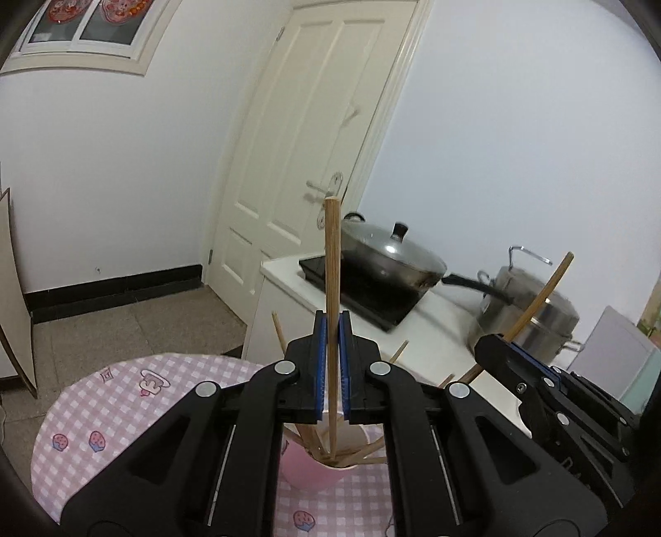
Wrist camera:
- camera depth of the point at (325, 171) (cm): 105.8
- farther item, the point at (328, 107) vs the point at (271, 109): point at (271, 109)
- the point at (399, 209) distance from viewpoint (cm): 90.6
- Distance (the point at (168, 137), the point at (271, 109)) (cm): 59.1
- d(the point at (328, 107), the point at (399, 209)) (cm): 56.8
